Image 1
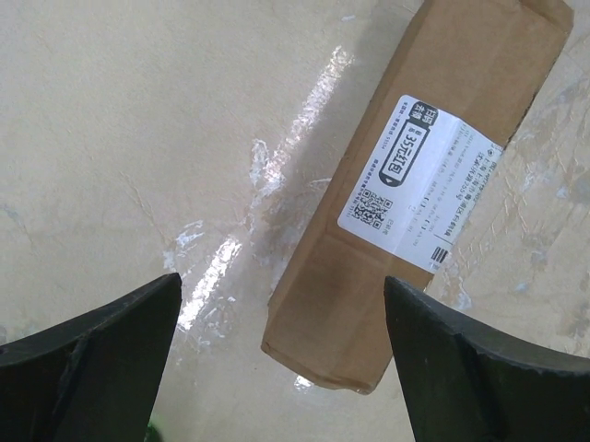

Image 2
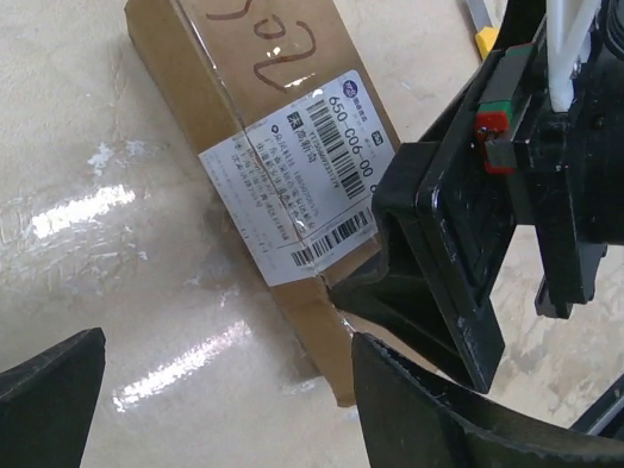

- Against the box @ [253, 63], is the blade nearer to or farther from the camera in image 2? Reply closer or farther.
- farther
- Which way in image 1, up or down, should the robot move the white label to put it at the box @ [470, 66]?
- up
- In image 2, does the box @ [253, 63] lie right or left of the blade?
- left
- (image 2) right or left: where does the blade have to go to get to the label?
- left
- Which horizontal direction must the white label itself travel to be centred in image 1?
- left
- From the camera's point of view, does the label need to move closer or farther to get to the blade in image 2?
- farther
